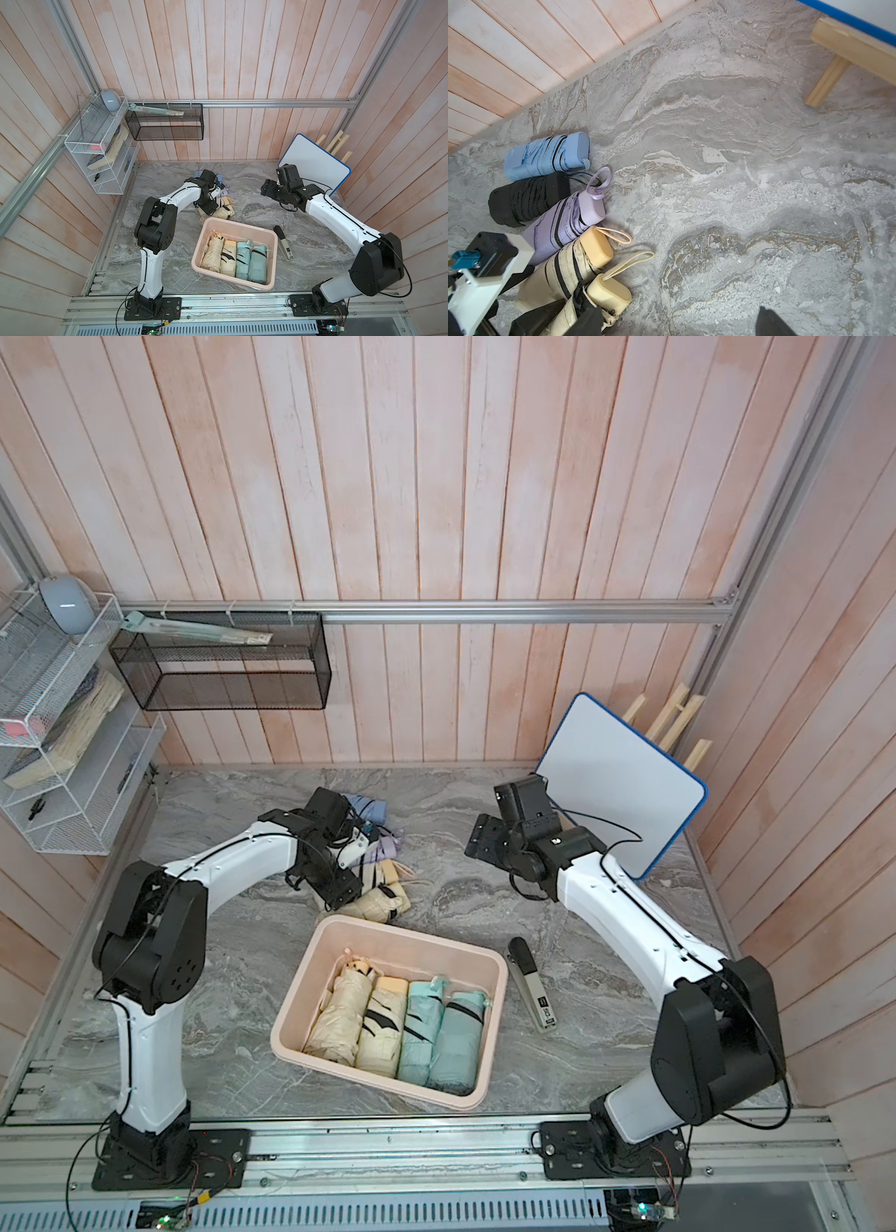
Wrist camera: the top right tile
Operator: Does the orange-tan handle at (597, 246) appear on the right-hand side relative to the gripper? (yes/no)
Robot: No.
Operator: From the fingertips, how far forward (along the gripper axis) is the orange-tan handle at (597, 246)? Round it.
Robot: The orange-tan handle at (597, 246) is 18 centimetres ahead.
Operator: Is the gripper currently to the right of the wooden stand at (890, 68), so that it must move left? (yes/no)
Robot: No.
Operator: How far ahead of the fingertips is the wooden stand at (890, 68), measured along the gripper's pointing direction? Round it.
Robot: 12 centimetres.
